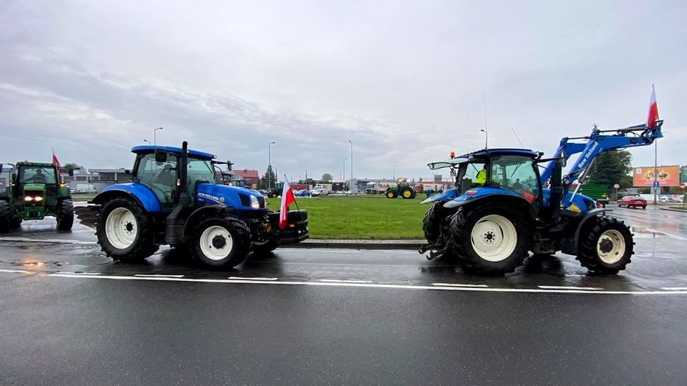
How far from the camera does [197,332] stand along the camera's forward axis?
4039 millimetres

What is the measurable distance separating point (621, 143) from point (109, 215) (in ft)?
34.6

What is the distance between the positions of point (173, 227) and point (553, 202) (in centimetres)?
725

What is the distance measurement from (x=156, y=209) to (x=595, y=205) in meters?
8.85

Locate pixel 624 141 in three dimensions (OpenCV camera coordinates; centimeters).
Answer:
(571, -105, 784)

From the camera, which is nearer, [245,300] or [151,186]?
[245,300]

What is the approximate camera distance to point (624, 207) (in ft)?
128

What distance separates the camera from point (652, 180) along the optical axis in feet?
204

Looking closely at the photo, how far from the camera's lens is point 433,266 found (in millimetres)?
7434

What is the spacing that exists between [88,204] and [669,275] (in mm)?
11320

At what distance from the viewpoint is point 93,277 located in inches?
248

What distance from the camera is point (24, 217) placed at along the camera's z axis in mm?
13406

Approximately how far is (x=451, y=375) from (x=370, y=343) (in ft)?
2.85

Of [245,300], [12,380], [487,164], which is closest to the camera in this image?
[12,380]

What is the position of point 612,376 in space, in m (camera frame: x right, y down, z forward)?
(2.21, 1.50, 3.17)

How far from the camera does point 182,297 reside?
17.3ft

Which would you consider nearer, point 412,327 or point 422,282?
point 412,327

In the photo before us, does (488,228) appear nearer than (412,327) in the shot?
No

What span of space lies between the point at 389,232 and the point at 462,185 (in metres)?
4.33

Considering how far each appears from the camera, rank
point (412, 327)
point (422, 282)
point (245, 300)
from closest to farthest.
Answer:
point (412, 327), point (245, 300), point (422, 282)

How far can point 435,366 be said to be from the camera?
3314 millimetres

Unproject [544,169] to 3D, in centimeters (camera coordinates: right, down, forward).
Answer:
(399, -47, 765)

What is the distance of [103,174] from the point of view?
1520 centimetres
